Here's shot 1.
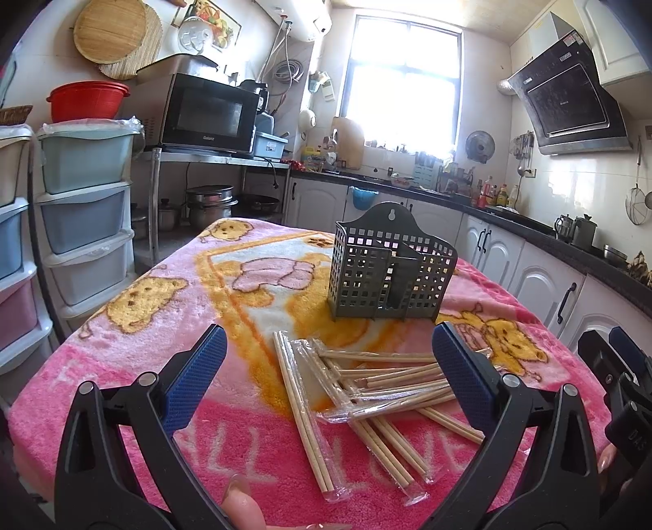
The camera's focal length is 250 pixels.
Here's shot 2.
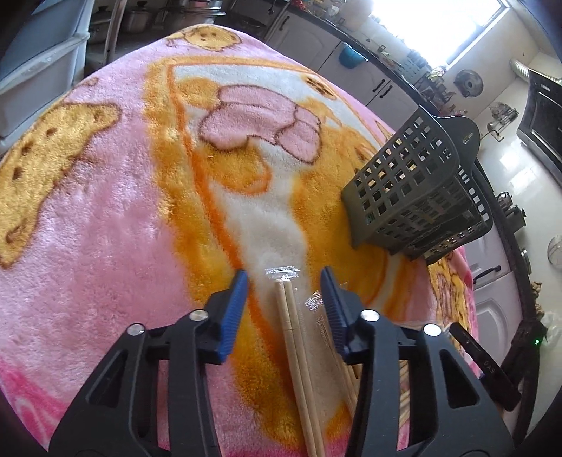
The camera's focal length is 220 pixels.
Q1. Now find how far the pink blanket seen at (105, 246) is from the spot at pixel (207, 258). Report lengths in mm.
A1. 60 millimeters

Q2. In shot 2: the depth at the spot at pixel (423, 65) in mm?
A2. 1183 millimeters

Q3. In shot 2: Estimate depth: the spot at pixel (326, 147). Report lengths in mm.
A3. 248 millimeters

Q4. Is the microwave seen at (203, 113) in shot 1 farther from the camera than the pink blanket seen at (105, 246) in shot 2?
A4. yes

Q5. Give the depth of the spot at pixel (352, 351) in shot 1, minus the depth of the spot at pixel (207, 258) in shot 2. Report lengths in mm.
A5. 155 millimeters

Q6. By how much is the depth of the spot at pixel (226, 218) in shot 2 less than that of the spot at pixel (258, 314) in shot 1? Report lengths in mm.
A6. 182 millimeters

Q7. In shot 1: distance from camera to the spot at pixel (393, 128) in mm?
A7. 2025 millimeters

